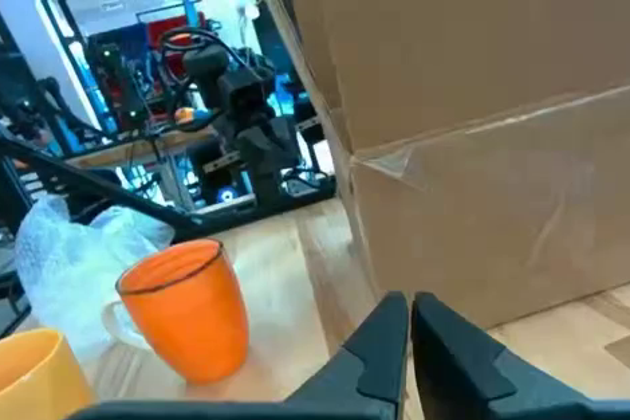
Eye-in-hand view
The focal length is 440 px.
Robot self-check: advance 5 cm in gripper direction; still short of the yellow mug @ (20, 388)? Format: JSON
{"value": true}
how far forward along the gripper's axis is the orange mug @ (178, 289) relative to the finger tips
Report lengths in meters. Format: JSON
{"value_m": 0.194}
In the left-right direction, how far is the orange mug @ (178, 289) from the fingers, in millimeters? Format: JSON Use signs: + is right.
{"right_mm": -160}
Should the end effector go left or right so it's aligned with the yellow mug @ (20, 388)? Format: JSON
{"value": "left"}
